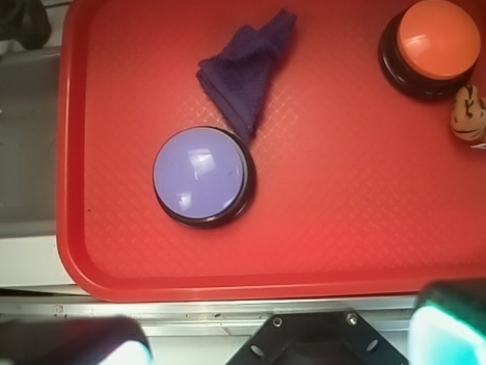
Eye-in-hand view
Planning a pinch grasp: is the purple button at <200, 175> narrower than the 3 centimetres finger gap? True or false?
False.
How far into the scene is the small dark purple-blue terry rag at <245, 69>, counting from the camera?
I'd say 28.6 centimetres.
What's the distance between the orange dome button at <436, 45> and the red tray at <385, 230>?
approx 15.9 centimetres
